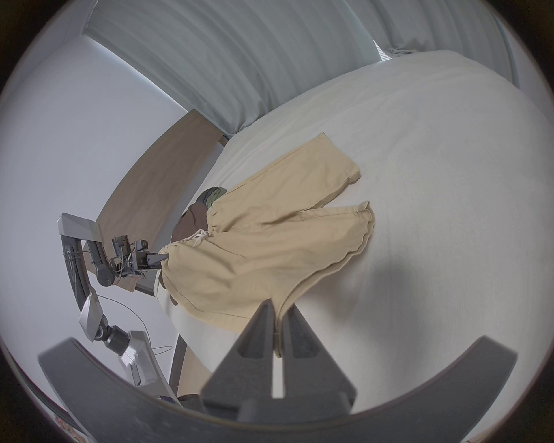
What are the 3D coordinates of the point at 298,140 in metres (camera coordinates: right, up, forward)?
(0.074, 0.276, 0.467)

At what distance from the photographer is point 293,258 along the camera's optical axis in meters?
0.221

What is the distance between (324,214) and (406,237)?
13.4 cm

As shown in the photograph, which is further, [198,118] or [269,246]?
[198,118]

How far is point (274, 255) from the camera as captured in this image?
252mm

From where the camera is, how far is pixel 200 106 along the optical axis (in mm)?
1056

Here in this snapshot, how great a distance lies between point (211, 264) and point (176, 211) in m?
0.864

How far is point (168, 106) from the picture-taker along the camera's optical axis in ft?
3.117

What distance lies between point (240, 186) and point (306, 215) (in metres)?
0.328

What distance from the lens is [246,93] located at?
0.941 meters

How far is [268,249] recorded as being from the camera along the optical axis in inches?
10.80

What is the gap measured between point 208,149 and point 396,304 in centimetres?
147.5

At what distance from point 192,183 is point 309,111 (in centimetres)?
96.4

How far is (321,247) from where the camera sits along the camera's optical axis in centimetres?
21.3

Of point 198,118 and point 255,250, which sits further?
point 198,118

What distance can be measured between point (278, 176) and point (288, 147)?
15.6 cm

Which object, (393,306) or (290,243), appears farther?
(290,243)

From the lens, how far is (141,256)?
0.343 meters

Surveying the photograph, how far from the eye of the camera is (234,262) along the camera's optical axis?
0.993 ft

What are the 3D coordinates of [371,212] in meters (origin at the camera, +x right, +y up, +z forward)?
(0.144, 0.014, 0.203)

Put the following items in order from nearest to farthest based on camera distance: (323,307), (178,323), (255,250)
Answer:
(323,307)
(255,250)
(178,323)

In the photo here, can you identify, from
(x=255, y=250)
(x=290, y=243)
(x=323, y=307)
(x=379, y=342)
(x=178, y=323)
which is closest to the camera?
(x=379, y=342)

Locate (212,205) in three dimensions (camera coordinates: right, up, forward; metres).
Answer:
(-0.243, 0.063, 0.537)
